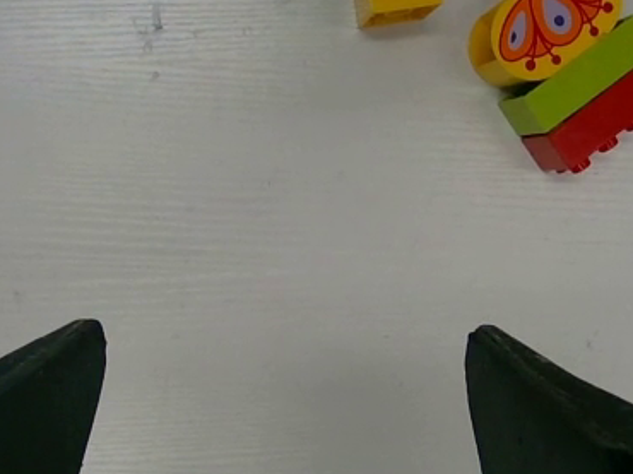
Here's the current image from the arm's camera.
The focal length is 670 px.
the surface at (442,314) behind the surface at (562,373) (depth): 219 mm
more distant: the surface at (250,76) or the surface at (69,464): The surface at (250,76)
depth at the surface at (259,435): 327 mm
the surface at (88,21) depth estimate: 298 mm
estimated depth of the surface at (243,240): 316 mm
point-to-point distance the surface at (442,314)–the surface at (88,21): 214 mm
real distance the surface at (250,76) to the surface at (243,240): 76 mm
